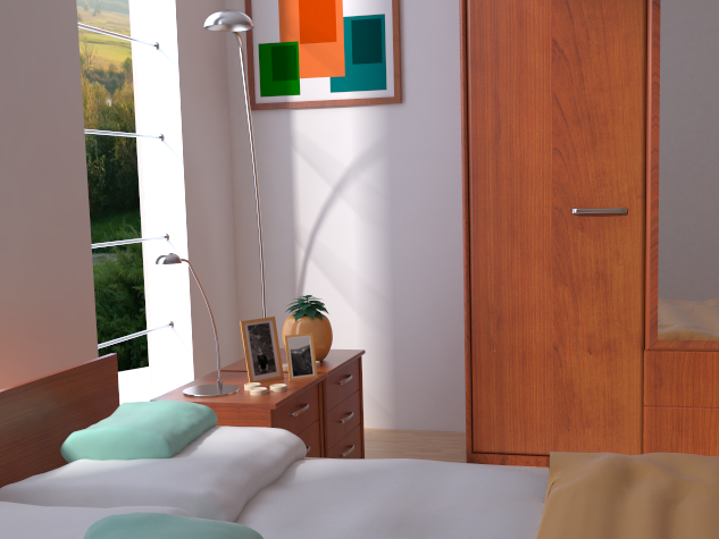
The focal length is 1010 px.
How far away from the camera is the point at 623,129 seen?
3.37m

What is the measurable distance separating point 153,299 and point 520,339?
142 cm

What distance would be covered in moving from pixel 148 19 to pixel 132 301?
247 centimetres

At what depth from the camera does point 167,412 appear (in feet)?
8.17

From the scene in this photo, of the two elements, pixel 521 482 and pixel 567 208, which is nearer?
pixel 521 482

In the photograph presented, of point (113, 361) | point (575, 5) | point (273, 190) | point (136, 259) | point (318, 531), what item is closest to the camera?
point (318, 531)

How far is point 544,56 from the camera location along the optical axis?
3.42 meters

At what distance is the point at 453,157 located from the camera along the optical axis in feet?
13.1

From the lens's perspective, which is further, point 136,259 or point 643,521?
point 136,259

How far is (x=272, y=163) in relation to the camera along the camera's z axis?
4.21 m

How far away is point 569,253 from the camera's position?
345 centimetres

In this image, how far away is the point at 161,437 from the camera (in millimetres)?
2315

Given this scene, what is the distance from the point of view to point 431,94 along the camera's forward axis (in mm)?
4001

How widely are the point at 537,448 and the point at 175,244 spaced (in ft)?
5.09

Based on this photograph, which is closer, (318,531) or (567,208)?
(318,531)

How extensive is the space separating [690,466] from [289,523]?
95 centimetres

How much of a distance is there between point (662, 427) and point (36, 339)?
2063 mm

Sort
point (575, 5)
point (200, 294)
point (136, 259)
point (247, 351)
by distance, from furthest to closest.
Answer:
point (136, 259) → point (200, 294) → point (575, 5) → point (247, 351)

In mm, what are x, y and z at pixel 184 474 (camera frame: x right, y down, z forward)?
(-379, 446, 2175)

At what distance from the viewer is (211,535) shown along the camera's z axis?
1.72 meters

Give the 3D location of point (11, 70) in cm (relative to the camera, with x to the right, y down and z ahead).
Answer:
(-95, -54, 280)

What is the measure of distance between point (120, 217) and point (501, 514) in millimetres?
4232

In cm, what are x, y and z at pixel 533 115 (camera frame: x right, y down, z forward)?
(59, -53, 345)
